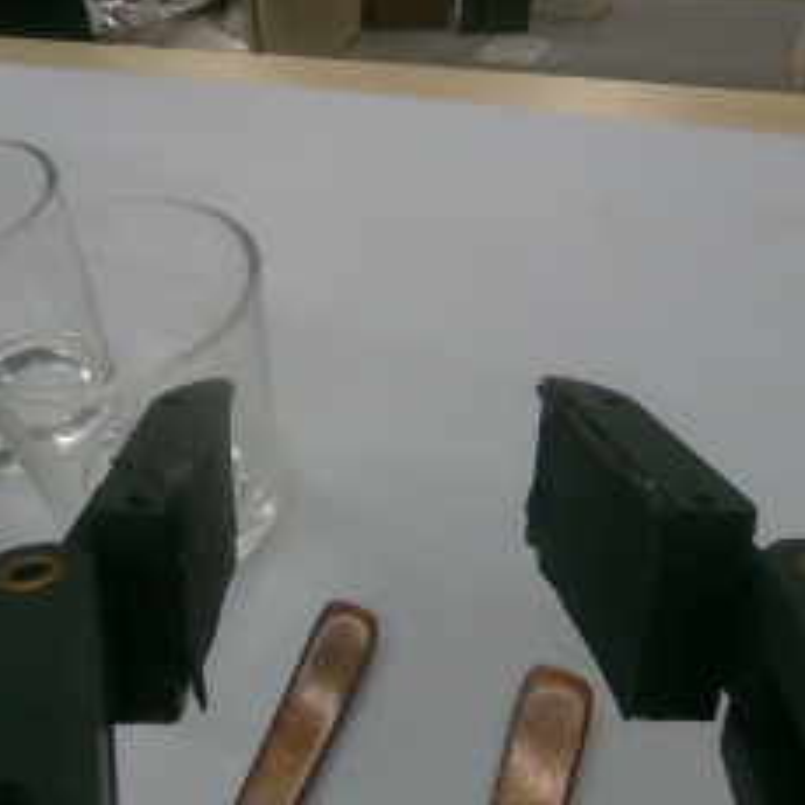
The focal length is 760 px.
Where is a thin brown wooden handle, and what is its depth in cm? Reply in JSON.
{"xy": [341, 638], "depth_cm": 19.2}
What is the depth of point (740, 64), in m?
1.910
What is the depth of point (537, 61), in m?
1.913
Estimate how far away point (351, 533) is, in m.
0.220
